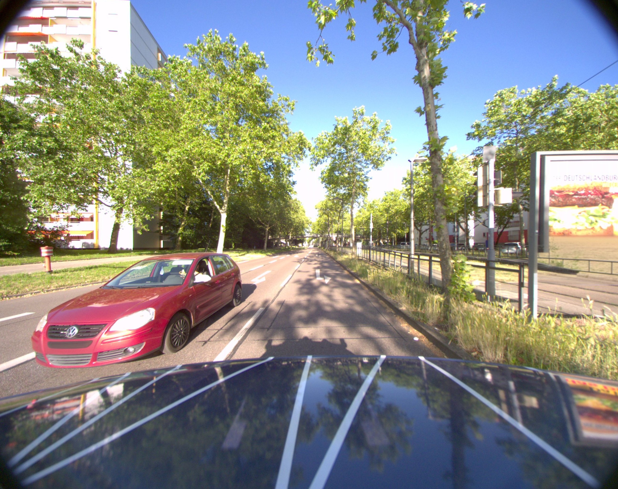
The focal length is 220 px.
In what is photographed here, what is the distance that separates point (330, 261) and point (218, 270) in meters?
15.3

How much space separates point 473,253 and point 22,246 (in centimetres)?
3433

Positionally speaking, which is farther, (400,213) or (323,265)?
(400,213)

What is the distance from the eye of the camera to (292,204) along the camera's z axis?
39.0m

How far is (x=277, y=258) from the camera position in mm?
26776

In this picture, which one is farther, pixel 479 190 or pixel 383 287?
pixel 383 287

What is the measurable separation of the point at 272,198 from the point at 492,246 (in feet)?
82.5

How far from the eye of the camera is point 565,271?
3169mm

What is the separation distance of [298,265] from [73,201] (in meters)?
15.3

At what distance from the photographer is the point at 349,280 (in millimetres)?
9867

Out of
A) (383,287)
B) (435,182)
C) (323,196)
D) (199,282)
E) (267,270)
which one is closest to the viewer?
(435,182)

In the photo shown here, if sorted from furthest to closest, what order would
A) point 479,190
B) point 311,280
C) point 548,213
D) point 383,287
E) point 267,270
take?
point 267,270 > point 311,280 > point 383,287 > point 479,190 > point 548,213

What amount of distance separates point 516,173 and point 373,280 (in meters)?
21.3

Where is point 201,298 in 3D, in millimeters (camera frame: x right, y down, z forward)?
(-1978, 929, 3945)

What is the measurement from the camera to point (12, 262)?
12814mm

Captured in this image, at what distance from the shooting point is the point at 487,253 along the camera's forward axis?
5.55 metres

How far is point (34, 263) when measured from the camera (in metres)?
13.3

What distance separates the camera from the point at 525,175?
58.4 feet

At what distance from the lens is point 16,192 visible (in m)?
14.1

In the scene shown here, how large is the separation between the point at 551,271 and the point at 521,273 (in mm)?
358

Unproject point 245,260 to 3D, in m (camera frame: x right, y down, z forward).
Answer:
(-7.00, 1.50, 23.55)

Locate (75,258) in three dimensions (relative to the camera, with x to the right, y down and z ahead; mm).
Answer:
(-17455, 855, 16131)

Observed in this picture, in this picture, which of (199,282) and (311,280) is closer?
(199,282)
